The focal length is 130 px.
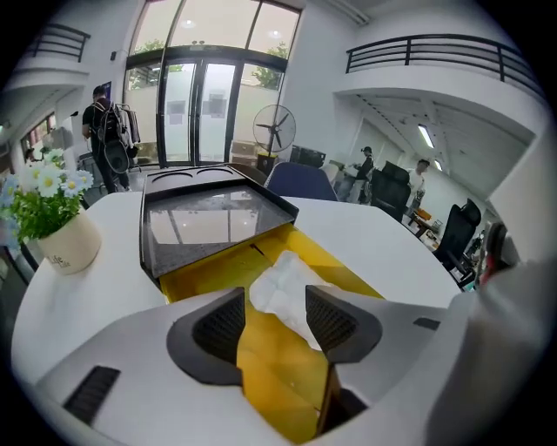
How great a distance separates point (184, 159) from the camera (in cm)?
245.6

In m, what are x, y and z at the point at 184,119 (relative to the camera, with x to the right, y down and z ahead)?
(-1.825, -2.098, 1.949)

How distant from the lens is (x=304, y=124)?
8.258ft

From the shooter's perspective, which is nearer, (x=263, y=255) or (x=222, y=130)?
(x=263, y=255)

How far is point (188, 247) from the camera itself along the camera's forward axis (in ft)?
0.415

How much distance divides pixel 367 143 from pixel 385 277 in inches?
182.78

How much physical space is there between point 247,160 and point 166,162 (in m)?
1.963

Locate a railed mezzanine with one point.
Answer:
(435,49)

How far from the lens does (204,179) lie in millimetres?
229

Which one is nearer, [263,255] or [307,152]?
[263,255]

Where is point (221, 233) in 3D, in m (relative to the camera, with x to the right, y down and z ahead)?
(-0.065, 0.014, 0.155)

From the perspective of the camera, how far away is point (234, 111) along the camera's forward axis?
216.6 centimetres

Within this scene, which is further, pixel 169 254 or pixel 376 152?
pixel 376 152

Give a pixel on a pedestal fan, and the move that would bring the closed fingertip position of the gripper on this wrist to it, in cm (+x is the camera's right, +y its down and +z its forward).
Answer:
[275,130], offset (0.7, -152.8, 173.3)

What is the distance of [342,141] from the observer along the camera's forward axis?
9.713 ft

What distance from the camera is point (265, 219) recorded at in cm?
19.3

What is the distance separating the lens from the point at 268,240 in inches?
9.06

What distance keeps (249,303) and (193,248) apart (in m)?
0.096

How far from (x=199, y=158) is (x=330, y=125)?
318.7cm
